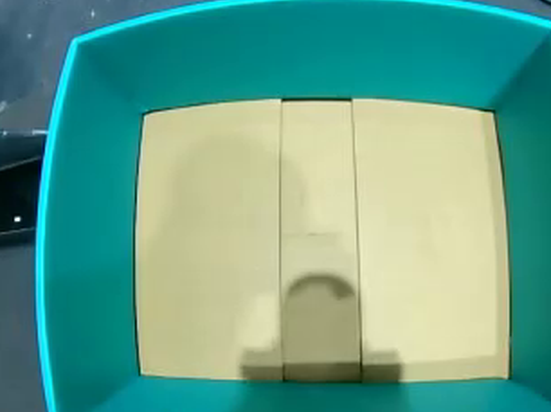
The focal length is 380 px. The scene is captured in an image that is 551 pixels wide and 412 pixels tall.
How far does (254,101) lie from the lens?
365mm

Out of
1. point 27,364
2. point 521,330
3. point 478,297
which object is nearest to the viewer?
point 521,330

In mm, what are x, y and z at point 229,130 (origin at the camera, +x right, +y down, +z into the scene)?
(-45, -73, 362)

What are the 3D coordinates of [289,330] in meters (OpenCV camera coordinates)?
(0.010, 0.106, 0.317)

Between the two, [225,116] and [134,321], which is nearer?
[134,321]

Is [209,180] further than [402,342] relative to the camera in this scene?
Yes

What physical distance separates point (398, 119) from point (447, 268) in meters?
0.147

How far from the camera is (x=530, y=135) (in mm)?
264

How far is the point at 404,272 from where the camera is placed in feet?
1.032

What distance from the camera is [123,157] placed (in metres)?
0.343

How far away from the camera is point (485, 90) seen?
308mm

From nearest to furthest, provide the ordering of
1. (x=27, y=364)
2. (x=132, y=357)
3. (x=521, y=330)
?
1. (x=521, y=330)
2. (x=132, y=357)
3. (x=27, y=364)

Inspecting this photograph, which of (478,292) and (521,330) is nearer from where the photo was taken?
(521,330)

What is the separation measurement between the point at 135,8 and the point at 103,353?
0.417 metres

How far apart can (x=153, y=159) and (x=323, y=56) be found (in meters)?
0.187

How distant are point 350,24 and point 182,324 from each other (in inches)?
11.28

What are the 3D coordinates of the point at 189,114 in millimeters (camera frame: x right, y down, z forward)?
(-87, -94, 372)

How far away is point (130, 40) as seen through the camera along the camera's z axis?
267 millimetres

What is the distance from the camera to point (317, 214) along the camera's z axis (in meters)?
0.335

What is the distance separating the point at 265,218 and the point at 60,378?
0.215 meters

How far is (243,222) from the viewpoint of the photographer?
342 mm

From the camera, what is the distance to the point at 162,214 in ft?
1.165

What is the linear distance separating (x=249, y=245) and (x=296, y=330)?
0.085 metres
